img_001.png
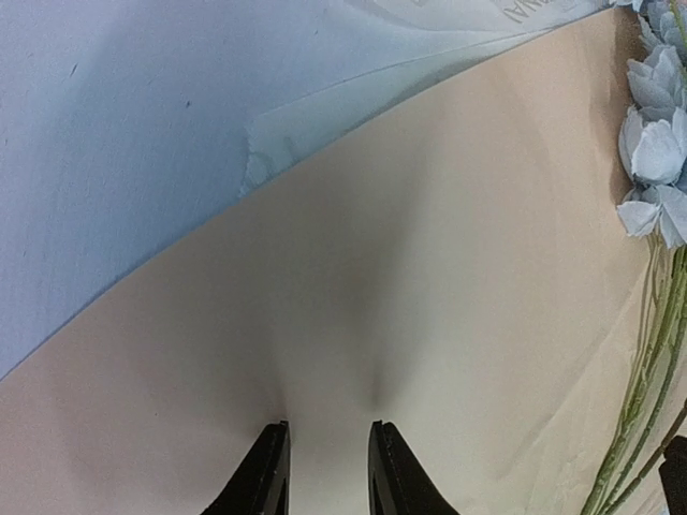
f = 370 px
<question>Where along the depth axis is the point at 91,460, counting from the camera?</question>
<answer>7.5 centimetres.</answer>
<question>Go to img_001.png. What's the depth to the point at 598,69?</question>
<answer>13.5 centimetres.</answer>
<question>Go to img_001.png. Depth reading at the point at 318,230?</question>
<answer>9.3 centimetres.</answer>
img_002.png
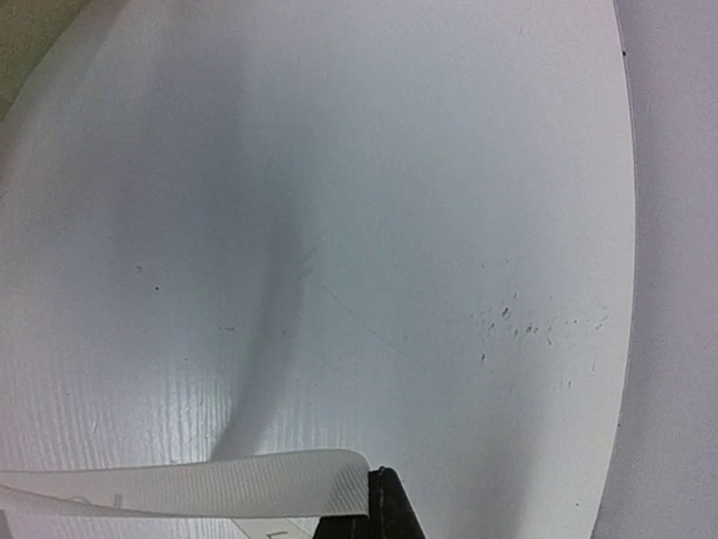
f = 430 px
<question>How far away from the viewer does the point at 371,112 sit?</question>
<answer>22.7 centimetres.</answer>
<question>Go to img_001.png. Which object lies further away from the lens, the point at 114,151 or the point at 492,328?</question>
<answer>The point at 492,328.</answer>
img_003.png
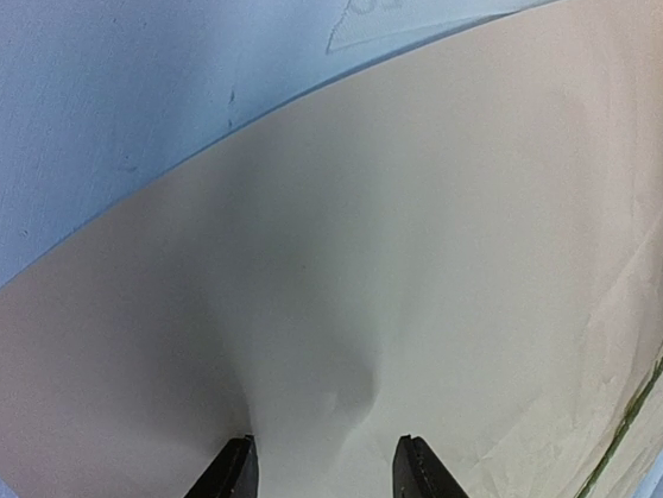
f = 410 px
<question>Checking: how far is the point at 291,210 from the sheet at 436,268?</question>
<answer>4.5 centimetres.</answer>
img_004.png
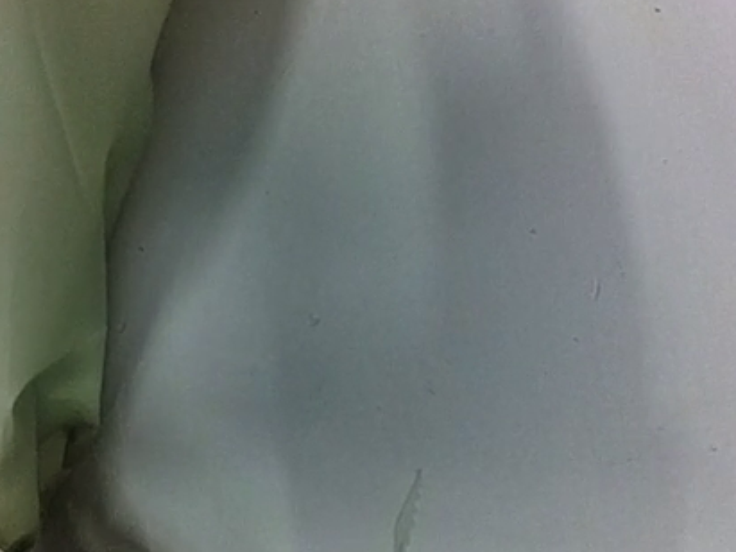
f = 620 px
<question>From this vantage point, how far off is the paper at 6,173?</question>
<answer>9.5 centimetres.</answer>
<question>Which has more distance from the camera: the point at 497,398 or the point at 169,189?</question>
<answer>The point at 169,189.</answer>
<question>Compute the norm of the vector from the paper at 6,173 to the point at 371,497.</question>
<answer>11.9 centimetres.</answer>
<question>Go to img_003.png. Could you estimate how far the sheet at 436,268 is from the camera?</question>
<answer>10.9 centimetres.</answer>
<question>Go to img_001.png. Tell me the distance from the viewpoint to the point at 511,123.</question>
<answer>11.3 centimetres.</answer>
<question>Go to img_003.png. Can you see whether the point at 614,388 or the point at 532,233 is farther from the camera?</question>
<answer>The point at 614,388.</answer>
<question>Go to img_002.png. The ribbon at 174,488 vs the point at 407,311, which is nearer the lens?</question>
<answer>The ribbon at 174,488.</answer>
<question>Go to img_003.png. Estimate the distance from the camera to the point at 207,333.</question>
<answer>8.5 centimetres.</answer>
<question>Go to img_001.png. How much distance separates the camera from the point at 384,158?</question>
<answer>9.8 centimetres.</answer>
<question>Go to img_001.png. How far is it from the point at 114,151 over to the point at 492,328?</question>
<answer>12.4 centimetres.</answer>
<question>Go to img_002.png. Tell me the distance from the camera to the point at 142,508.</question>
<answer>17.5 centimetres.</answer>
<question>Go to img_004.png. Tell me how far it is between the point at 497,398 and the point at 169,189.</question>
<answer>12.0 centimetres.</answer>
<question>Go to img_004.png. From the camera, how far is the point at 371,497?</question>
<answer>15.8 centimetres.</answer>
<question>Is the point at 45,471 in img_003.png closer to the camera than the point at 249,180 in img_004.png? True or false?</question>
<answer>True.</answer>
